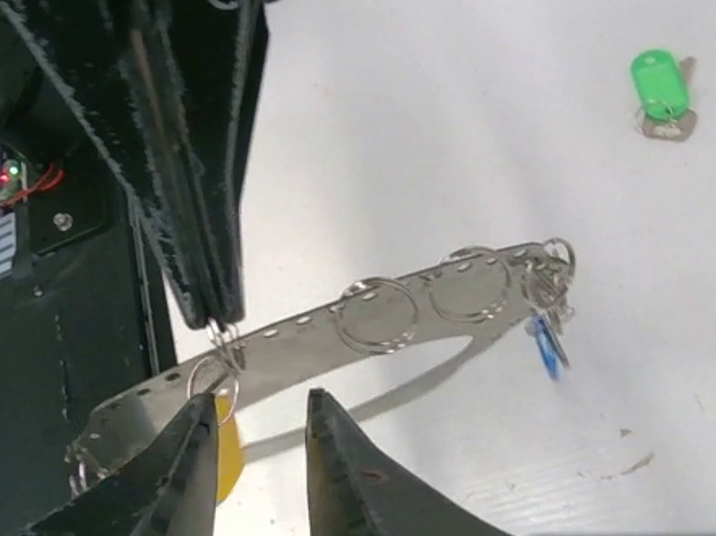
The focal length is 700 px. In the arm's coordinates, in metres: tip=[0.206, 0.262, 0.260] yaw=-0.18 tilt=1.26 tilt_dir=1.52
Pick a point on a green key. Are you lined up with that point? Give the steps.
Green key: pixel (659, 83)
Where the gripper would land if lowered vertically: (452, 512)
Gap right in the image ≈ 0.135 m
Gap up in the image ≈ 0.223 m
Image right, in the arm's axes = (cos(yaw), sin(yaw)) = (cos(-0.18), sin(-0.18)) = (0.984, -0.179)
Image up, in the arm's axes = (-sin(yaw), cos(yaw)) = (0.179, 0.984)
Move = gap right × image right + gap up × image up = 0.135 × (0.984, -0.179) + 0.223 × (0.179, 0.984) = (0.173, 0.195) m
Target = tip + move = (0.206, 0.262) + (0.173, 0.195) = (0.379, 0.457) m
Distance to move = √(0.173² + 0.195²) = 0.261 m
Lined up (within 0.02 m)? 0.261 ≥ 0.02, so no
